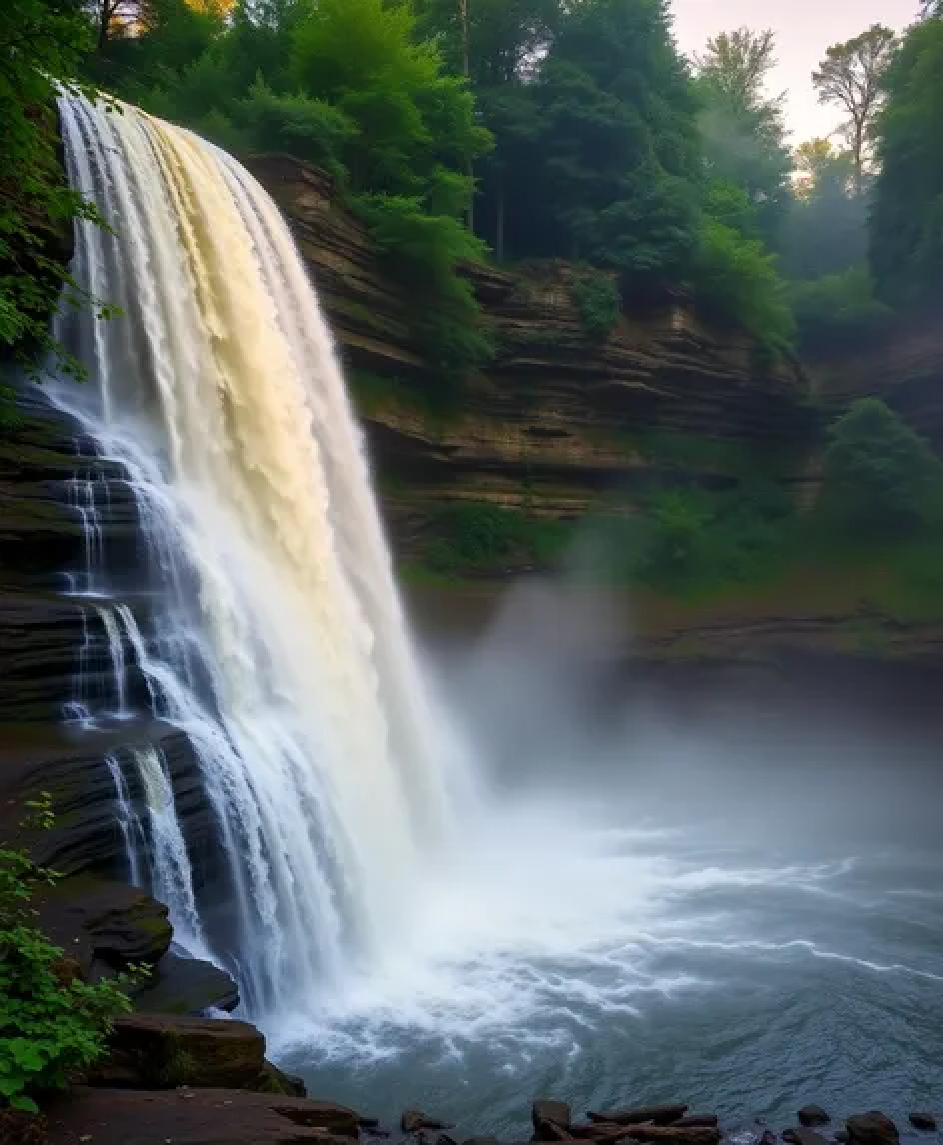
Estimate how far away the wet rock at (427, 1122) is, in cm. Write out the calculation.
Opposite edges: (400, 1128), (448, 1124)
Actual size ≈ 37.3 cm
Apparent size = sqrt((448 - 400)^2 + (1128 - 1124)^2) = 48 px
Focal length ≈ 990 px
Distance from the camera = focal length * actual size / apparent size = 990 * 37.3 / 48 = 769.3 cm
